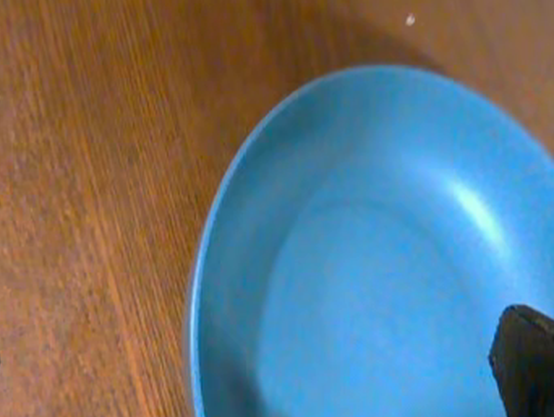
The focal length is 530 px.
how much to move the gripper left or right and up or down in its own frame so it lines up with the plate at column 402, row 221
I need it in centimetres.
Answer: right 7.2 cm and down 6.4 cm
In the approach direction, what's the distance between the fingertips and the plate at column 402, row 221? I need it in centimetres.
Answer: roughly 13.3 cm
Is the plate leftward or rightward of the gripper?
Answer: right
